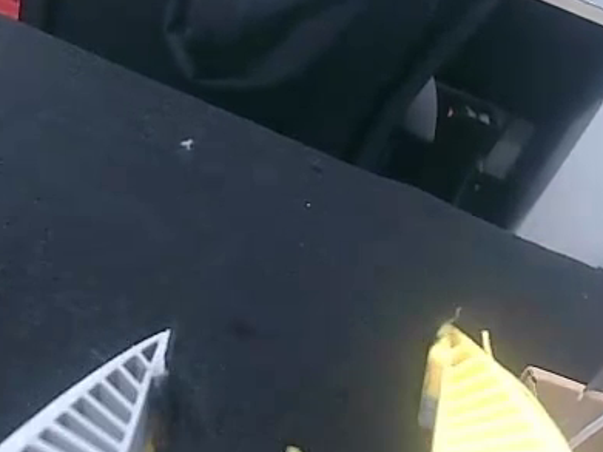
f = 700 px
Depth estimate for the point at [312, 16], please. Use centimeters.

58.5 cm, roughly.

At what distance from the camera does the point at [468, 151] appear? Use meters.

It's 1.924 m away.

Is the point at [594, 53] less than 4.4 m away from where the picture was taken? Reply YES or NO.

YES

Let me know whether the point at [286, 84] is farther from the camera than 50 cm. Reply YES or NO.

YES

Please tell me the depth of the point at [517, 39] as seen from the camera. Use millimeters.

That's 1832 mm.

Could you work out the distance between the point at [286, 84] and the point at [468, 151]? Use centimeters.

Estimated: 132.9 cm.

